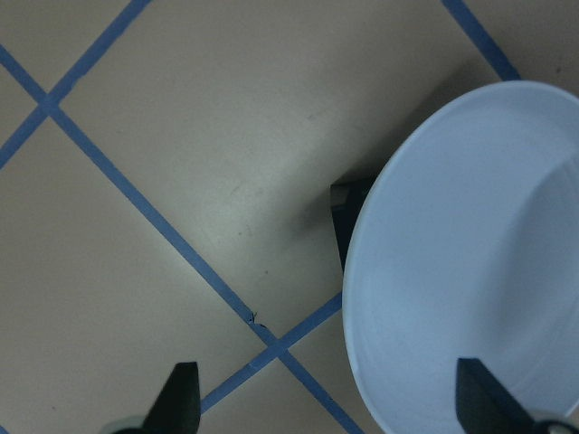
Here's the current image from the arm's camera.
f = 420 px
### please estimate depth for the point at column 218, row 290
[inches] Roughly is fine. Leave out the unit.
12

### Guess how far the blue plate at pixel column 470, row 262 is from the lens. [inches] Roughly is fine. Leave out the unit.
10

### Which of the point at column 553, row 152 and the point at column 147, row 117 is the camera farther from?
point at column 147, row 117

### How far from the point at column 147, row 117 is the blue plate at pixel column 470, row 262 (inches)? Roughly is fine. Leave out the unit.
9

### how far away is the point at column 527, row 107 from the camera in this shot
[inches] Roughly is fine. Leave out the unit.
9

